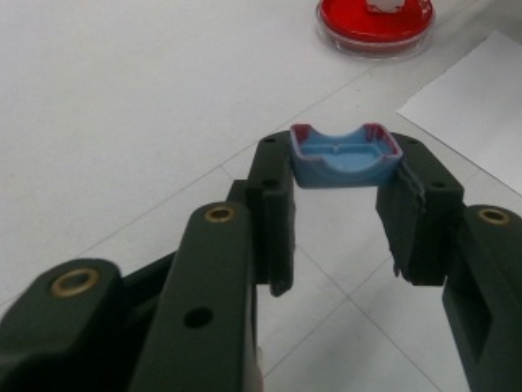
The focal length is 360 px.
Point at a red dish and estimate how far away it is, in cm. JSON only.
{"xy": [376, 25], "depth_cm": 22.9}
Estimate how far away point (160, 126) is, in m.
0.198
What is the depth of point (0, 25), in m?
0.256
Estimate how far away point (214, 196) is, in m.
0.171
